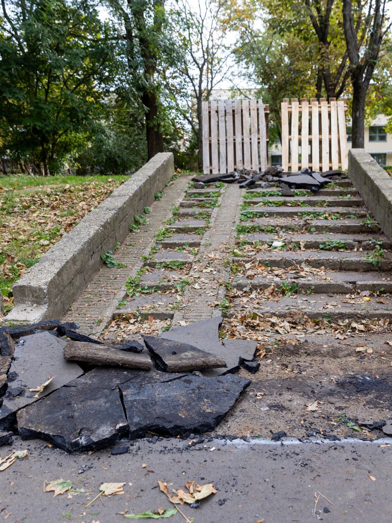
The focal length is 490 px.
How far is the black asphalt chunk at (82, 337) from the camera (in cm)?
428.9
